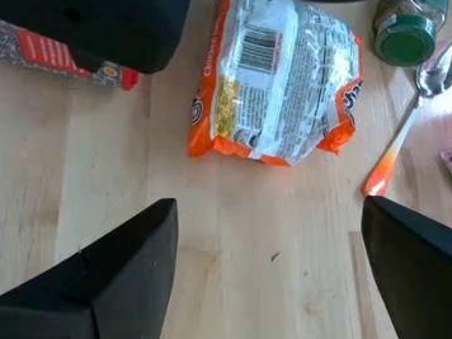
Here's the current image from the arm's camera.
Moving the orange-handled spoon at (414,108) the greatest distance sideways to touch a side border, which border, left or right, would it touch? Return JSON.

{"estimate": "left"}

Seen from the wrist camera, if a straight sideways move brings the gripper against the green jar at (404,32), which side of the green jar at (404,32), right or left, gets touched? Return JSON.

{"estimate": "left"}

